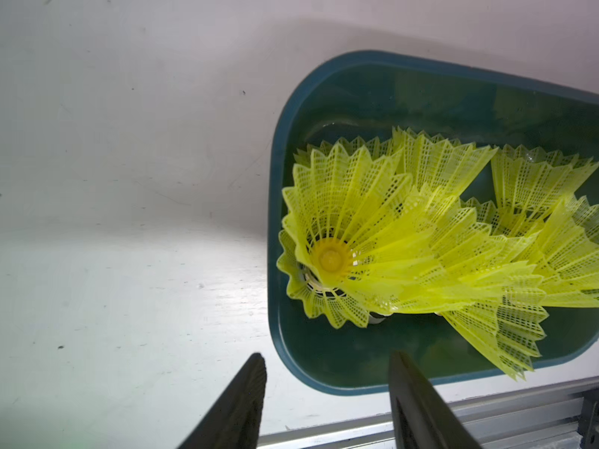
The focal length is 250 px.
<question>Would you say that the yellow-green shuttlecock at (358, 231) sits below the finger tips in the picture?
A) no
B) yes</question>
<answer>A) no</answer>
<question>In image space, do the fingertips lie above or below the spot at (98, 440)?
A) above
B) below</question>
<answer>A) above</answer>
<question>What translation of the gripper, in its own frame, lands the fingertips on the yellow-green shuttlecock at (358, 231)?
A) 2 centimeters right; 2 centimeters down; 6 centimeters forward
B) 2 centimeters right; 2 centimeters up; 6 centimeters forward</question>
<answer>B) 2 centimeters right; 2 centimeters up; 6 centimeters forward</answer>
